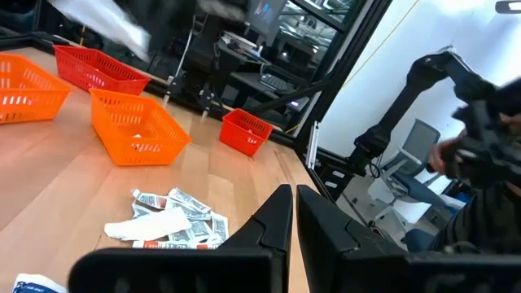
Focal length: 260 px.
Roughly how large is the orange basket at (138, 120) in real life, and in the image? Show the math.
Real size ≈ 13.3 cm
Edges: (94, 127), (179, 125)
Size in pixels = √((179 - 94)² + (127 - 125)²) = 85 px
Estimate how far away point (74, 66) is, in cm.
52.5
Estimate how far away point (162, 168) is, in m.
0.426
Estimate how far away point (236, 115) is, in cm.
71.7
